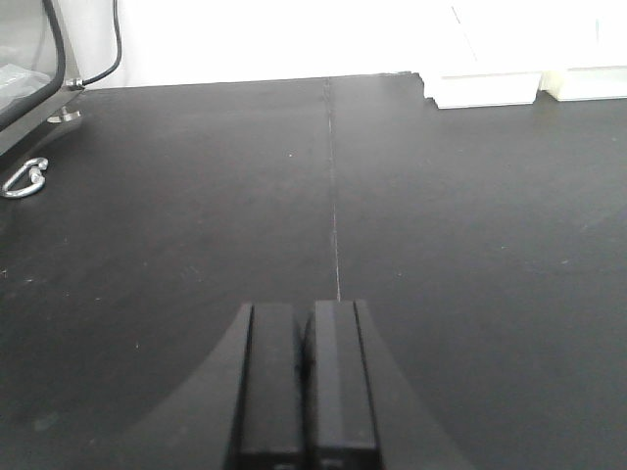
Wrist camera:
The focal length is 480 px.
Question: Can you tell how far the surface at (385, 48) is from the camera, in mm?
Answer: 837

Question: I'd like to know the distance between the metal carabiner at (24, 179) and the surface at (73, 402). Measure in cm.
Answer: 36.7

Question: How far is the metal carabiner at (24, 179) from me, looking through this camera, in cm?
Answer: 56.9

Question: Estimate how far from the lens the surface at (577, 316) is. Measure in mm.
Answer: 322

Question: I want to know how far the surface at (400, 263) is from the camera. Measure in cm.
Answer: 38.5

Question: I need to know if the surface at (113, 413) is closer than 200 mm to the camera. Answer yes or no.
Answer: no

